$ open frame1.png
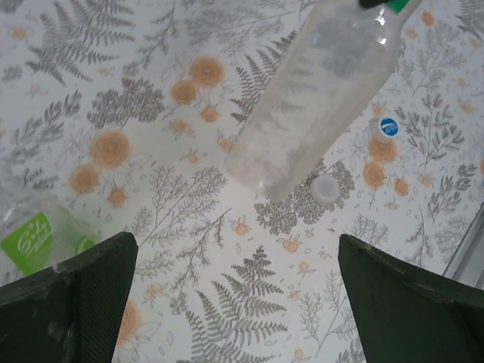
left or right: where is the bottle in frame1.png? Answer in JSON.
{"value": "left"}
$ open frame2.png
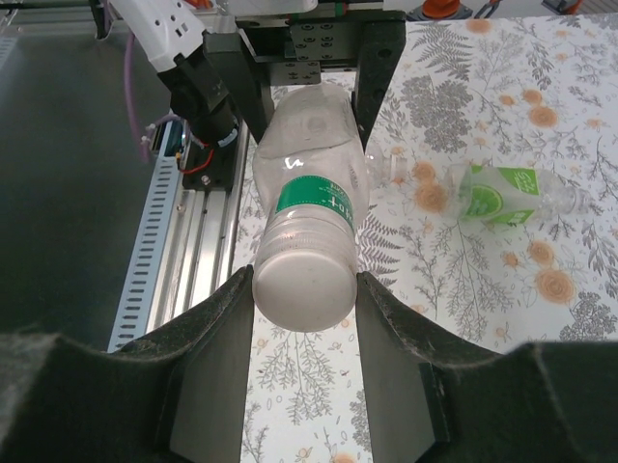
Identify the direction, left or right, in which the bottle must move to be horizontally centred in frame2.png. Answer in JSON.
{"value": "left"}
